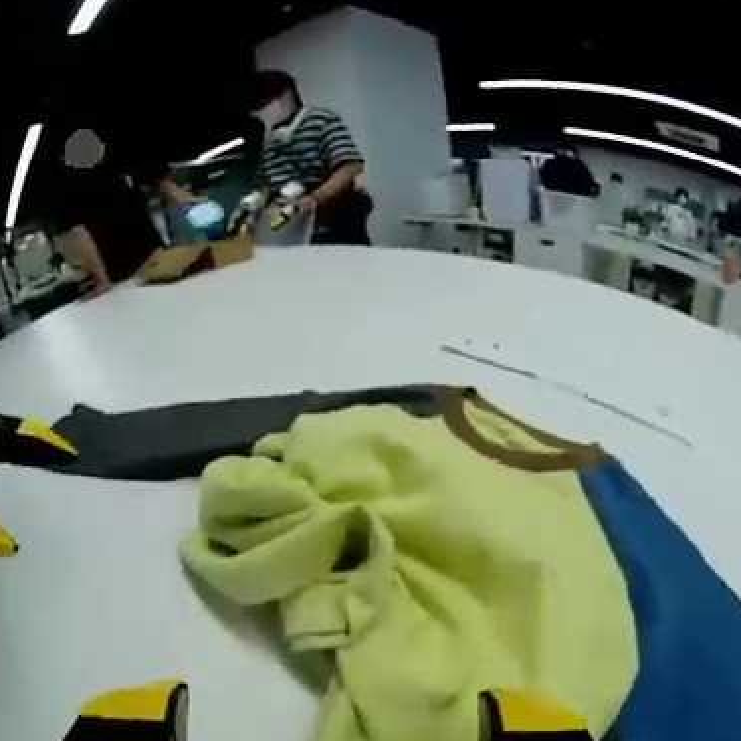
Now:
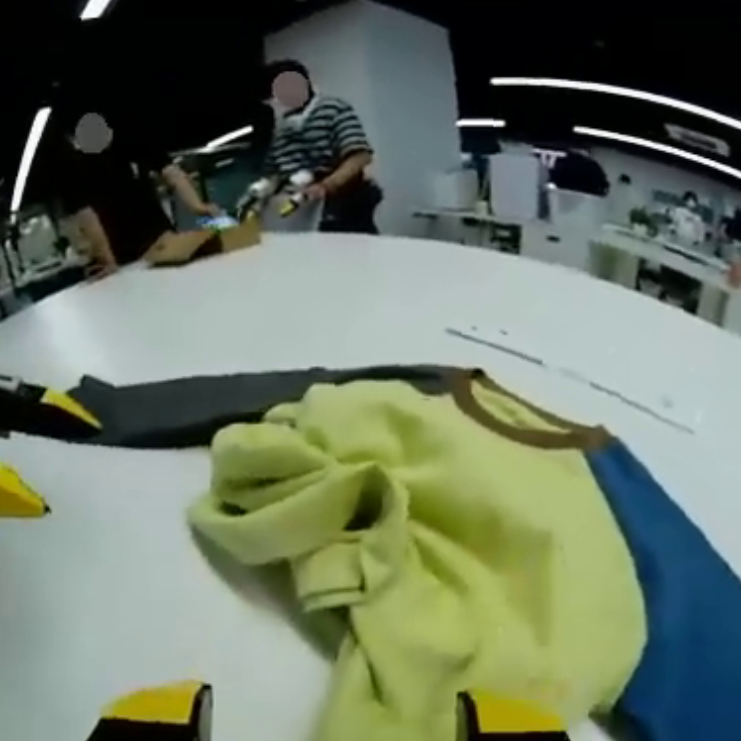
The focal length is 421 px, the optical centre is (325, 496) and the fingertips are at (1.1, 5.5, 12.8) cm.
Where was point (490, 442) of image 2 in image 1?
[481, 467]
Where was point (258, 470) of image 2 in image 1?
[245, 508]
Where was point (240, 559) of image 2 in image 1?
[232, 599]
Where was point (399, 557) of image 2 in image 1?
[384, 597]
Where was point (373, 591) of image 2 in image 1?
[357, 633]
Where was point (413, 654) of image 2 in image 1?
[397, 695]
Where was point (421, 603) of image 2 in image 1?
[407, 642]
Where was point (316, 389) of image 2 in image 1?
[303, 419]
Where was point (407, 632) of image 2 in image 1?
[392, 673]
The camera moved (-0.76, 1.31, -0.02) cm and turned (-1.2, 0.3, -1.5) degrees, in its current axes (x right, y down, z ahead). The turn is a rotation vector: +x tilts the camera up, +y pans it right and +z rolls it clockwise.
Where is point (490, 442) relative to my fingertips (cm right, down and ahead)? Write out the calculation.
In image 1: (481, 467)
Lens distortion: small
Without the rotation = (481, 467) rotated by (1.2, -0.3, 1.5) degrees = (480, 462)
Disparity in y = 462 - 442 = 20 px
Pixels from centre = 462 - 496 = -34 px
Depth = (focal length * move down - pixels from centre * move ahead) / disparity = (421 * 1.31 - (-34) * (-0.02)) / 20 = (551.51 - 0.68) / 20 = 550.83 / 20 = 27.5 cm
Right of the camera: about 11.5 cm
Down from the camera: about -3.8 cm
From the fingertips = (right, down, depth) - fingertips = (11.5, -3.8, 27.5) - (1.1, 5.5, 12.8) = (10.4, -9.3, 14.7) cm
Would closing now pinch that exact spot? no
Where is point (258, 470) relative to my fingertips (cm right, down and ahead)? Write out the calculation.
In image 1: (245, 508)
Lens distortion: small
Without the rotation = (245, 508) rotated by (1.2, -0.3, 1.5) degrees = (243, 497)
Disparity in y = 497 - 470 = 27 px
Pixels from centre = 497 - 496 = 1 px
Depth = (focal length * move down - pixels from centre * move ahead) / disparity = (421 * 1.31 - 1 * (-0.02)) / 27 = (551.51 - (-0.02)) / 27 = 551.53 / 27 = 20.4 cm
Right of the camera = (x - centre x) * depth / focal length = (258 - 325) * 20.4 / 421 = -3.2 cm
Down from the camera = (y - centre y) * depth / focal length = (470 - 496) * 20.4 / 421 = -1.3 cm
From the fingertips = (right, down, depth) - fingertips = (-3.2, -1.3, 20.4) - (1.1, 5.5, 12.8) = (-4.3, -6.8, 7.6) cm
Would closing now pinch that exact spot? no
